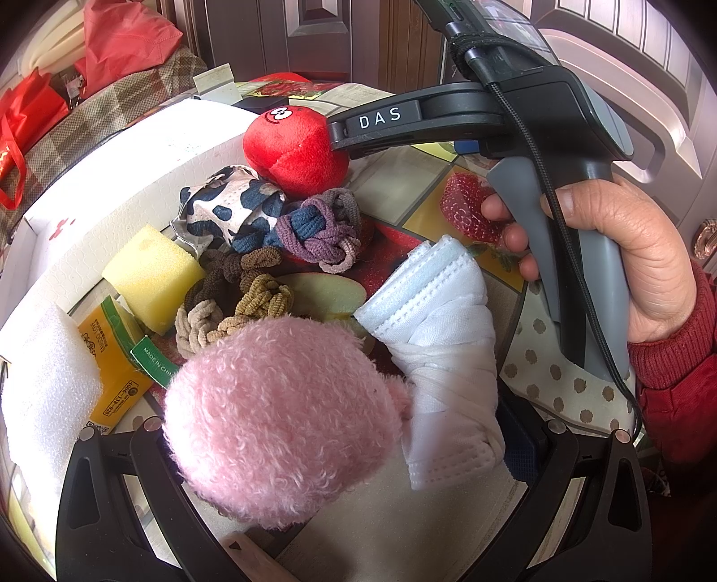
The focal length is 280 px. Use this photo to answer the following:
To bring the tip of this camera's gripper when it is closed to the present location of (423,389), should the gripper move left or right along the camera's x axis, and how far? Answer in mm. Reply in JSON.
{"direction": "right", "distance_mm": 21}

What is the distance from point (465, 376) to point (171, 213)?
20.3cm

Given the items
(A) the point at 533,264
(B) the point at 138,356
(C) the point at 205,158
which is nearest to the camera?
(B) the point at 138,356

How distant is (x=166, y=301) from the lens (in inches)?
4.37

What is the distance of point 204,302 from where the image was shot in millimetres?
110

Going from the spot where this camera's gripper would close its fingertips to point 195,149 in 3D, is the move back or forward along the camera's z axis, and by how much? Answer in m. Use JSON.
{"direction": "forward", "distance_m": 0.104}

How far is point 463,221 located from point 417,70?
1.227 feet

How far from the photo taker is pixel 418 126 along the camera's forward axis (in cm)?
9.5

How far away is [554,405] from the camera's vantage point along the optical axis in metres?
0.099

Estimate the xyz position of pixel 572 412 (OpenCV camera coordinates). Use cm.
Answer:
(10.7, 5.9, 9.6)

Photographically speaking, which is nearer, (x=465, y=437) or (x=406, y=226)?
(x=465, y=437)

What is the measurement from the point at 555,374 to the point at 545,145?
0.106 metres

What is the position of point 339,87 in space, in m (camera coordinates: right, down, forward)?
(-0.022, -0.289, 0.308)

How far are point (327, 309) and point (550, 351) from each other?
11.8 centimetres

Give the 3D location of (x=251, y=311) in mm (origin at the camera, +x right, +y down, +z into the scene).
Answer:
(-43, 7, 107)

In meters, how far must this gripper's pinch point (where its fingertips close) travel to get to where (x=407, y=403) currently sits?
0.053

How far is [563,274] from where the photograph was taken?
101 millimetres

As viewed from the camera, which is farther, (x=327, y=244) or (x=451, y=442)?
(x=327, y=244)

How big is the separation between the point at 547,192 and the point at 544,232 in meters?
0.031

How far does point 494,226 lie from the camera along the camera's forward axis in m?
0.165

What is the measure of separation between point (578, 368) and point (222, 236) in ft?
0.660

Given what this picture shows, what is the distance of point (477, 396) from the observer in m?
0.075

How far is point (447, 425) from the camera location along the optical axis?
0.236ft

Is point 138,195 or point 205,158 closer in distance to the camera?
point 138,195

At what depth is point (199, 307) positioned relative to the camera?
0.352 feet

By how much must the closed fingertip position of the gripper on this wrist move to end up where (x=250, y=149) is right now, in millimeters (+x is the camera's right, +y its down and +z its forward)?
(-59, -115, 1)

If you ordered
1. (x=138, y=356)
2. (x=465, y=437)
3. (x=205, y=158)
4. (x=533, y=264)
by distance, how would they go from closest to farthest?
(x=465, y=437)
(x=138, y=356)
(x=533, y=264)
(x=205, y=158)
